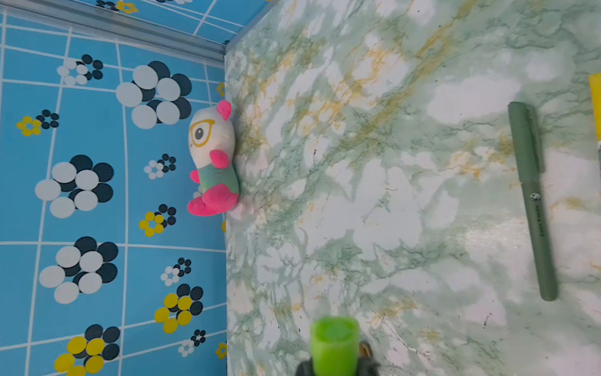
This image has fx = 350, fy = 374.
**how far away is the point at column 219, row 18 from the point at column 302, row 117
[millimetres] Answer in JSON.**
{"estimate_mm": 343}

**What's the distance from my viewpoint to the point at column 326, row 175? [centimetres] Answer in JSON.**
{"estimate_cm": 45.3}

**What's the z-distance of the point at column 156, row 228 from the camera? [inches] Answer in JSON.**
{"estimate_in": 29.0}

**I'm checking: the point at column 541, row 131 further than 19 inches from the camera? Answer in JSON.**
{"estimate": false}

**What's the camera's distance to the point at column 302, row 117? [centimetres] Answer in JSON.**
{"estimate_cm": 50.2}

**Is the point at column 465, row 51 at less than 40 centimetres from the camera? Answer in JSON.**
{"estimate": true}

